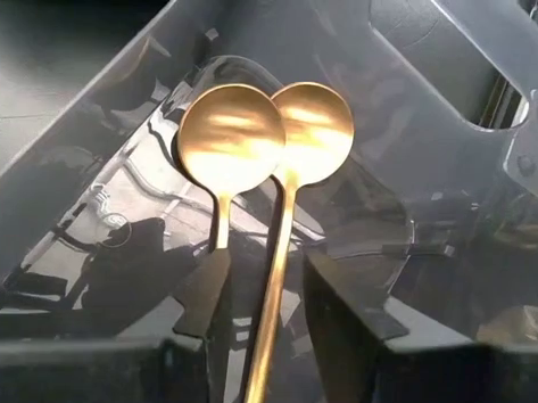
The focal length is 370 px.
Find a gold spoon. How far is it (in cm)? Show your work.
Location: (231, 137)
Endpoints: (179, 134), (259, 183)
Size in the image = sqrt((259 - 179)^2 + (183 - 134)^2) = 94 px
Physical size ≈ 3.5 cm
Distance = focal length * physical size / size in the image = 370 * 3.5 / 94 = 13.8 cm
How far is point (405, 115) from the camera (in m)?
0.184
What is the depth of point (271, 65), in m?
0.169
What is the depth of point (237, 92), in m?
0.137
